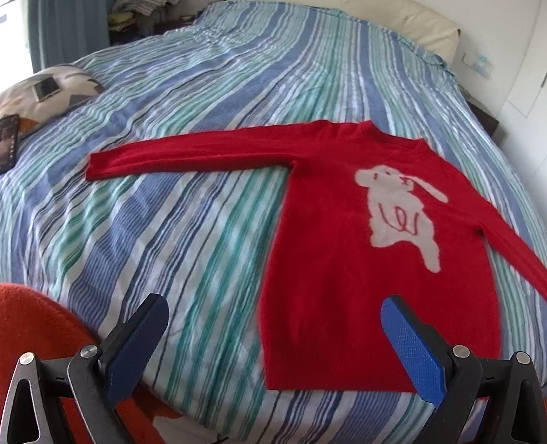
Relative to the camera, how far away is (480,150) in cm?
58.6

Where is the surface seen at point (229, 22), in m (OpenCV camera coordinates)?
(-0.259, -1.187, 1.171)

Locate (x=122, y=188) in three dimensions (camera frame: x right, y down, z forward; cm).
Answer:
(-20.6, -4.6, 30.6)

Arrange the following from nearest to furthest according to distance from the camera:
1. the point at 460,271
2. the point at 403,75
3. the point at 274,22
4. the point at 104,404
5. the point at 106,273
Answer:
the point at 104,404 → the point at 106,273 → the point at 460,271 → the point at 403,75 → the point at 274,22

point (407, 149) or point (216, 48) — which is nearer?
point (407, 149)

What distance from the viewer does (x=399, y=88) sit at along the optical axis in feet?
2.699

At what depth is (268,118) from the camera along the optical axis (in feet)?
1.517

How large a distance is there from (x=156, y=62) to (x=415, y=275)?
35.33 inches

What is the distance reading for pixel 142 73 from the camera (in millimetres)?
576

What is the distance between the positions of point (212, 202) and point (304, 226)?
0.381 feet

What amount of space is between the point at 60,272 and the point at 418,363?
325mm

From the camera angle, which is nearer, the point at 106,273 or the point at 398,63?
the point at 106,273

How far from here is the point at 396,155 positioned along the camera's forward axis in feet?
1.455

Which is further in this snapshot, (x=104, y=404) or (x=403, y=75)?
(x=403, y=75)

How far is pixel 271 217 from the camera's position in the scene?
309mm

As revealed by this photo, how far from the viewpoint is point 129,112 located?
0.426 meters

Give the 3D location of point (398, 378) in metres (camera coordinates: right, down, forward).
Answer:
(0.127, 0.160, 0.203)

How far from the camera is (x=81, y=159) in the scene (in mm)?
330

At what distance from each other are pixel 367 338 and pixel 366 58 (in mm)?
1279

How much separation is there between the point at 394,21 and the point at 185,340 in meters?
1.837

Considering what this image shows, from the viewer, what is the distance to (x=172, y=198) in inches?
12.04

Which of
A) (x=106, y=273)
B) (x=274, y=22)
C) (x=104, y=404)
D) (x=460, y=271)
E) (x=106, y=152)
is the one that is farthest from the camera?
(x=274, y=22)

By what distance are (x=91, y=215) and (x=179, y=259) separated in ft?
0.469
